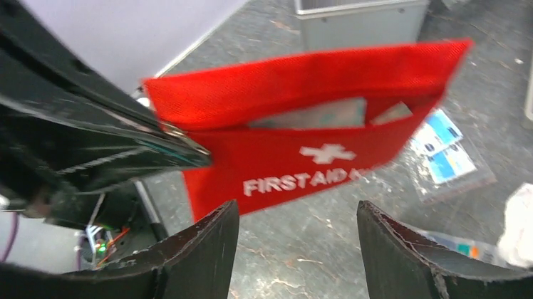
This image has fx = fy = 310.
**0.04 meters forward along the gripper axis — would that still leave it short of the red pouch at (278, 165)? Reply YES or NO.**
YES.

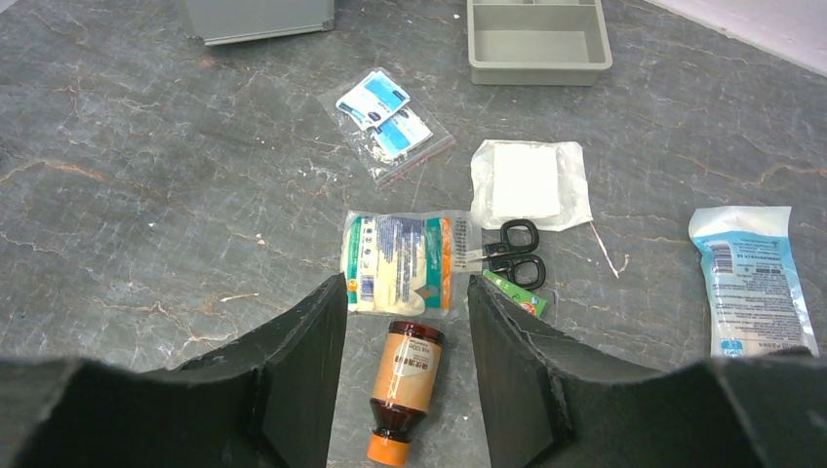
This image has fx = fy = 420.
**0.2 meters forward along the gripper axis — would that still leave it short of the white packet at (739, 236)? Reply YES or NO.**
NO.

